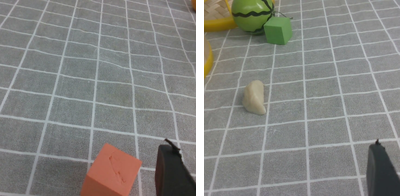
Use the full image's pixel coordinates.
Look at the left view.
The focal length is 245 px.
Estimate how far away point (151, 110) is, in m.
0.289
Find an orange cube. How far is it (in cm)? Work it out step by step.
Position in the image: (112, 171)
Edge pixels: (90, 167), (132, 185)
Size in pixels = sqrt((132 - 90)**2 + (185 - 167)**2) = 46 px
Actual size ~ 3.4 cm
Depth = focal length * actual size / size in pixels = 245 * 3.4 / 46 = 18.1 cm
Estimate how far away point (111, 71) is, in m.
0.325
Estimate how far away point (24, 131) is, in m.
0.232
